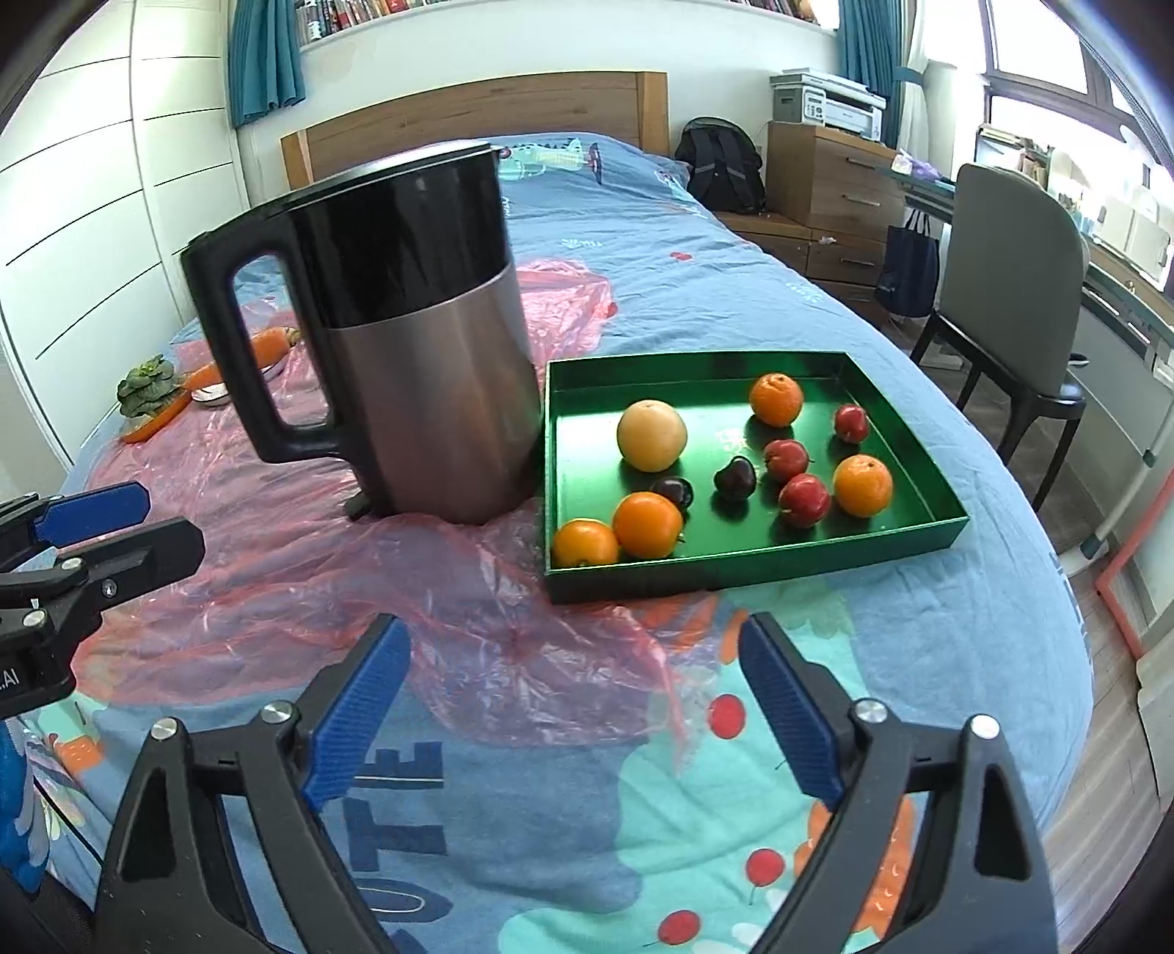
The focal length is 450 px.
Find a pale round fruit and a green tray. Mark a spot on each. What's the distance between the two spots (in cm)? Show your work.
Pale round fruit: at (650, 432), depth ≈ 29.8 cm
Green tray: at (588, 422), depth ≈ 36.7 cm
Gap in the image plane ≈ 4.3 cm
Depth gap = 36.7 - 29.8 = 6.9 cm
Straight-line distance = √(gap in the image plane² + depth gap²) = √(4.3² + 6.9²) = 8.1 cm
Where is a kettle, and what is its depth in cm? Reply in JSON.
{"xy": [397, 263], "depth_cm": 18.3}
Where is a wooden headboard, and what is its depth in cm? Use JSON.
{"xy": [625, 107], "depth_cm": 123.4}
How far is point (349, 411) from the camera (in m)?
0.24
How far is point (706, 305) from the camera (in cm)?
52.3
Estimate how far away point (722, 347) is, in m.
0.44
